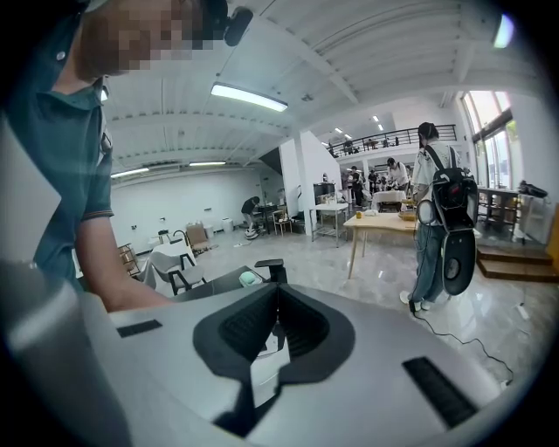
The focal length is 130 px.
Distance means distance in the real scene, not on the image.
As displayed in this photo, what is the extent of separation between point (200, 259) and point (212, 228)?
6.613ft

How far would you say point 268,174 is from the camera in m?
5.651

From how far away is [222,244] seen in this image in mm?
3727

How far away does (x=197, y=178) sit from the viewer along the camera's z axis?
443.5 cm

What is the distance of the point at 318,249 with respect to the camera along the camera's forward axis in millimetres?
2511

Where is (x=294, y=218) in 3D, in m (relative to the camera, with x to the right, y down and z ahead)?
(0.461, -0.084, 4.092)

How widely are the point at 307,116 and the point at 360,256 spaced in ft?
10.080

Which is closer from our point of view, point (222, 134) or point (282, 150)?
point (222, 134)

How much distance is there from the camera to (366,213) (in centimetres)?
158.4

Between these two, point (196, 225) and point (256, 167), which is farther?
point (256, 167)

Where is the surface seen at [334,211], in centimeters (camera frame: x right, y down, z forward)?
(107.3, -19.2, 250.4)

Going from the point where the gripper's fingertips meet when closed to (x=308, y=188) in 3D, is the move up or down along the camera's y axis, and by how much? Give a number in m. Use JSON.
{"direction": "up", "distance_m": 0.857}

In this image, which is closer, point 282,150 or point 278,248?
point 278,248

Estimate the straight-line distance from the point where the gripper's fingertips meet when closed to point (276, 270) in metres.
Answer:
0.344

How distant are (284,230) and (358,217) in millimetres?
2667

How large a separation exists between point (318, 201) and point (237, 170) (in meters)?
3.727

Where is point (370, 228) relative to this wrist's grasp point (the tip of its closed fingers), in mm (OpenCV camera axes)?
(960, 20, 1120)

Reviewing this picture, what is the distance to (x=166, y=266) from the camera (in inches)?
46.87

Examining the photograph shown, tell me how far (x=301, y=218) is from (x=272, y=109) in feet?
9.650

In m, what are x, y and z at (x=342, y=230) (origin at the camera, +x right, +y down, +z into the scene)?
(1.288, 0.179, 2.553)

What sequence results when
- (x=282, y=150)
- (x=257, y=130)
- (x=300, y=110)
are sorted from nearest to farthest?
(x=300, y=110), (x=257, y=130), (x=282, y=150)

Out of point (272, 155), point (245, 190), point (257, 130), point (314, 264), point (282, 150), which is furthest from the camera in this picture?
point (245, 190)

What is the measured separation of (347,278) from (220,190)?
16.988 feet

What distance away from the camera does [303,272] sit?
1854 mm

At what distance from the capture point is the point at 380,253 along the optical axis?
6.206 ft

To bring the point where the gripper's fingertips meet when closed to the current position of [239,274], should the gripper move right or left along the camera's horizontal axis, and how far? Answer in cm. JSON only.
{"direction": "left", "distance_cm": 22.7}

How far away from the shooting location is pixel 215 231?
5088 mm
